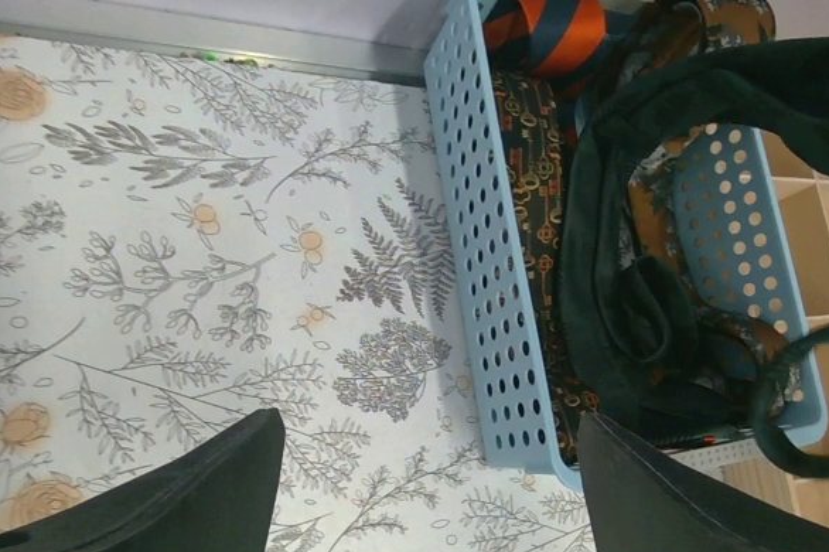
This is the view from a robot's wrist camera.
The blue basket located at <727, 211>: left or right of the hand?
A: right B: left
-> A
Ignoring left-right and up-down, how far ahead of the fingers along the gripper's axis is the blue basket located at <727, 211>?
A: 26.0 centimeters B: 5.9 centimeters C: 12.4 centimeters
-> A
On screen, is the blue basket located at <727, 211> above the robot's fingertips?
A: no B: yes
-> B
